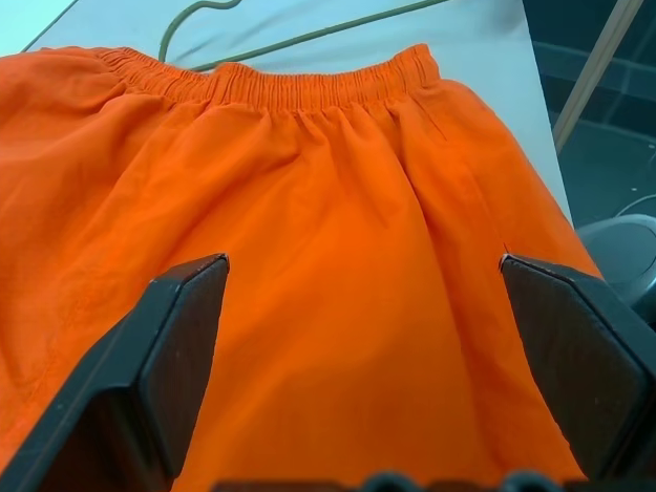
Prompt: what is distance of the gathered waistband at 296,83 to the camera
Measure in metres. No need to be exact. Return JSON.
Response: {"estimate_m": 0.24}

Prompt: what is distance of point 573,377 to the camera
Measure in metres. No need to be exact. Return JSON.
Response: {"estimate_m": 0.08}

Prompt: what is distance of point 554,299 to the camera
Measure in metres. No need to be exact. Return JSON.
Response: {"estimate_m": 0.08}

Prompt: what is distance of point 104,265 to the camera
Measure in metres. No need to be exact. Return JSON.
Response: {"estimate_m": 0.17}

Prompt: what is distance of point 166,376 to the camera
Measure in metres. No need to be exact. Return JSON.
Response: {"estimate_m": 0.07}

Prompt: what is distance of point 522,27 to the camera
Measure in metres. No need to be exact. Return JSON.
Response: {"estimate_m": 0.30}

